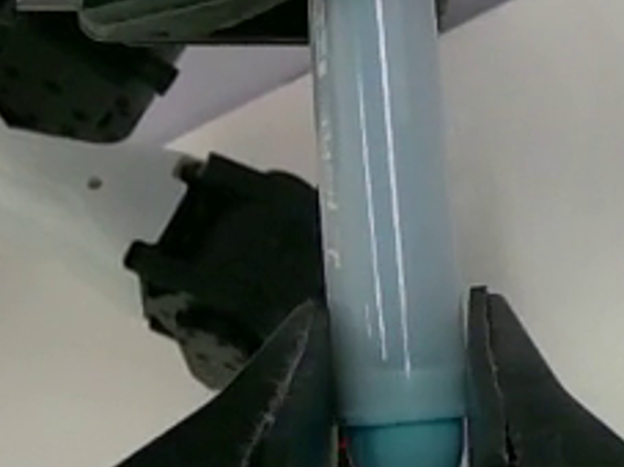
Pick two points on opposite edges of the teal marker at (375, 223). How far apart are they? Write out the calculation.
Actual size ≈ 1.5 cm
Endpoints: (326, 228), (449, 217)
Size in the image = √((449 - 326)² + (228 - 217)²) = 123 px
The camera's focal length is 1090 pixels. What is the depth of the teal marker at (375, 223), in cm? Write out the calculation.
Depth = focal length · actual size / size in the image = 1090 · 1.5 / 123 = 13.3 cm
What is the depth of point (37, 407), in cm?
69.9
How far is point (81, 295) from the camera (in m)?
0.759
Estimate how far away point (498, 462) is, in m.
0.092
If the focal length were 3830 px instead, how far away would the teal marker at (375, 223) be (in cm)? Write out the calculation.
Depth = focal length · actual size / size in the image = 3830 · 1.5 / 123 = 46.7 cm
